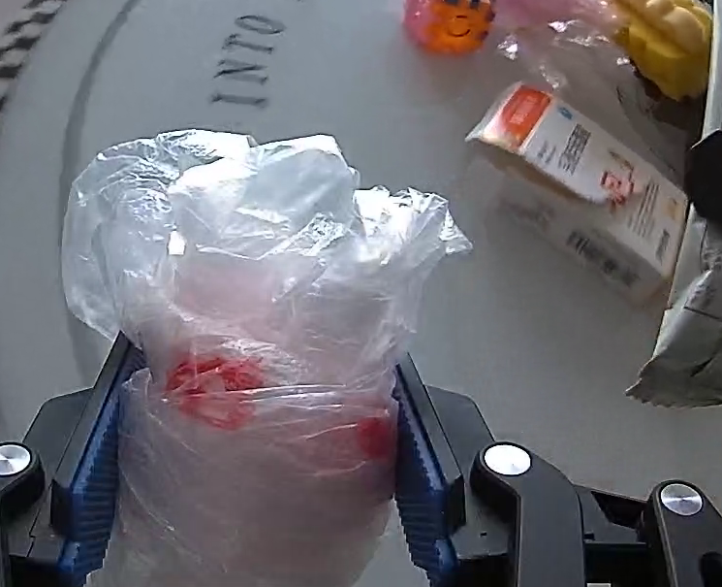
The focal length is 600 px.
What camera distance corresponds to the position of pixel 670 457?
8.27 inches

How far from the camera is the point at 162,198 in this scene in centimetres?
9.5

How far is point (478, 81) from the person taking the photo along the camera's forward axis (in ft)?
0.99

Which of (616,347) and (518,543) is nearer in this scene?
(518,543)

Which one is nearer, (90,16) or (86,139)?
(86,139)

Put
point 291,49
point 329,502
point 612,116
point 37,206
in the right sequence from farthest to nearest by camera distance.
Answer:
point 612,116, point 291,49, point 37,206, point 329,502

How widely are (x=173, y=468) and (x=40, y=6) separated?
0.892ft

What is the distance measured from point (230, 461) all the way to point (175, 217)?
0.04m

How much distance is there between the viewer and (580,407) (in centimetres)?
21.1

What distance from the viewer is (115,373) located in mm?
94

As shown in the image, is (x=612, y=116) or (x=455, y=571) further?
(x=612, y=116)

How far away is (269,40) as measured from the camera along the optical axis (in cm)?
27.6

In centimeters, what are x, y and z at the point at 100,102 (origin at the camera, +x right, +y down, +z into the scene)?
(-10.9, -8.0, 22.5)

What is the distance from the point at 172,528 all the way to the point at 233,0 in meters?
0.28

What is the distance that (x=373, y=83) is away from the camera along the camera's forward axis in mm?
278

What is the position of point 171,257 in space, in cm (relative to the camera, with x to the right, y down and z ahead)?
(-3.0, -0.5, 9.2)

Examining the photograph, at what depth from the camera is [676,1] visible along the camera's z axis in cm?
27.9

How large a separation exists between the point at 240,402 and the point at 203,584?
40 mm

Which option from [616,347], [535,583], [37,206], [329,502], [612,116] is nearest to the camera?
[535,583]

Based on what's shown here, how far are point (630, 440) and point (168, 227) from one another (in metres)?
0.19

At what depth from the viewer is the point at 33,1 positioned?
24.9 cm

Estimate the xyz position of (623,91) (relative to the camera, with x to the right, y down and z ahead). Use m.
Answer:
(0.177, -0.124, 0.348)

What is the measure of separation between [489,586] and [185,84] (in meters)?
0.24
